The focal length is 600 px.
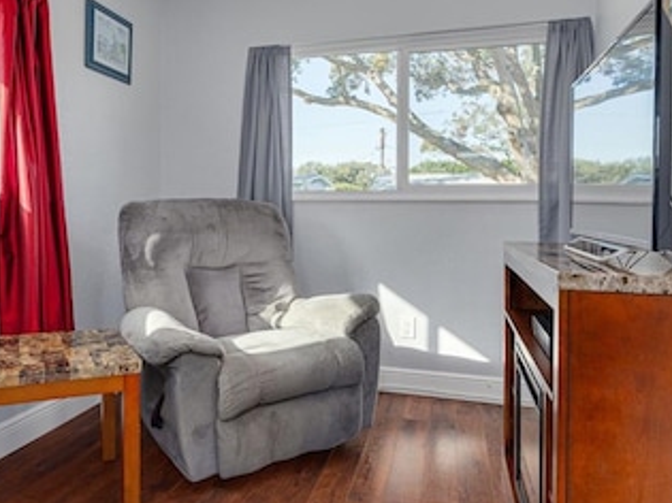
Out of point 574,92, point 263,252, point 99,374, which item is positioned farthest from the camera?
point 263,252

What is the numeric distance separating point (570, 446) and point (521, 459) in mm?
675

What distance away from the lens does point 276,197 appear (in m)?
3.29

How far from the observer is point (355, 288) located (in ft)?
10.9

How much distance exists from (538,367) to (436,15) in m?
2.19

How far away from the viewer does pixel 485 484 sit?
7.51 ft

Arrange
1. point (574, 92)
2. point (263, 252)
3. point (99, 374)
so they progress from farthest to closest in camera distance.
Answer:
point (263, 252) > point (574, 92) > point (99, 374)

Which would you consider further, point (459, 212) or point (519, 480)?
point (459, 212)

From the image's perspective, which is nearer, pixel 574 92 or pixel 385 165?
pixel 574 92

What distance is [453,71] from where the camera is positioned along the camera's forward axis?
3.21 meters

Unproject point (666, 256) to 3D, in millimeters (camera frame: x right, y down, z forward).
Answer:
(702, 5, 1415)

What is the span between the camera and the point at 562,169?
2.97 metres

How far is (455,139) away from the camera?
10.6ft

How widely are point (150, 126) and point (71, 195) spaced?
895 mm

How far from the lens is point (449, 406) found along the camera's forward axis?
3149mm

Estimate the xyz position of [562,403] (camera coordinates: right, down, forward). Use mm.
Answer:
(427, 290, 1262)

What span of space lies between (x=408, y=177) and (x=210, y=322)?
52.5 inches

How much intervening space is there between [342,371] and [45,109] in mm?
1562

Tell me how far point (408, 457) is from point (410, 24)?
83.3 inches

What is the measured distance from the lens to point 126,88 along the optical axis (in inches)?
122

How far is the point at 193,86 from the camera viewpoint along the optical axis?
3.48 meters

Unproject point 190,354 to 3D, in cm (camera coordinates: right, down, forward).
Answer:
(-49, 34, 199)

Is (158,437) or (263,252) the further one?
(263,252)
